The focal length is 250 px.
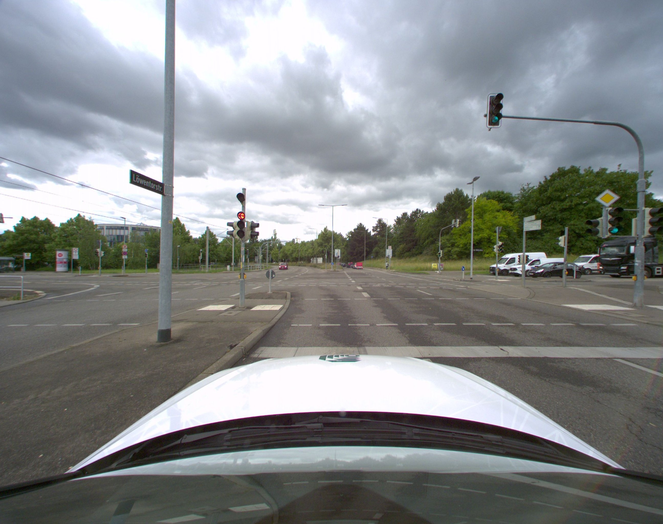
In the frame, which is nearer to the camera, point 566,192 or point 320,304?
point 320,304

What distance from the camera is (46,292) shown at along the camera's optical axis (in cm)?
1360

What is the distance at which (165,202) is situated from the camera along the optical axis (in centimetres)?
433

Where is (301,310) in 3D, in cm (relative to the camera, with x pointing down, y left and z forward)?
(155, 108, 772)

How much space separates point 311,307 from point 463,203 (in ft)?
175

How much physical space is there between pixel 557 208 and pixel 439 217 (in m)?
20.1

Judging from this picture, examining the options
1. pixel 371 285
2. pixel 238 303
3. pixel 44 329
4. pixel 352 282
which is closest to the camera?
pixel 44 329

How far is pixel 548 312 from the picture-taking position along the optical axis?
7249 mm

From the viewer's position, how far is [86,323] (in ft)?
20.7

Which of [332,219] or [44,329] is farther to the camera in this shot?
[332,219]

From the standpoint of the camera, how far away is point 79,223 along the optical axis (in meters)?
53.7

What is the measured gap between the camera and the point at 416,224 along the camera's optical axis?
6733cm

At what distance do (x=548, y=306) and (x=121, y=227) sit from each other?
92005 mm

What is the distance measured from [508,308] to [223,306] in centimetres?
932

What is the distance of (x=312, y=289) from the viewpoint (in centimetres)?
1368

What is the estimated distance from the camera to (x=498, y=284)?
1583 centimetres

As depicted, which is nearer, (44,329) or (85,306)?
(44,329)

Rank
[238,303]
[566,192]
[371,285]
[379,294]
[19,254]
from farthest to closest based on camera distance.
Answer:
1. [19,254]
2. [566,192]
3. [371,285]
4. [379,294]
5. [238,303]

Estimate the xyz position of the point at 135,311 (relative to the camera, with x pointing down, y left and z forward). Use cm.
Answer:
(157, 629, 777)

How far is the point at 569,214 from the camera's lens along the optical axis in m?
41.9

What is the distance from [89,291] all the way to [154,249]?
5039cm

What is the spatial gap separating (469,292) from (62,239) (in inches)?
2942

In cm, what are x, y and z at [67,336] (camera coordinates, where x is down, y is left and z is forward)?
(157, 564, 521)
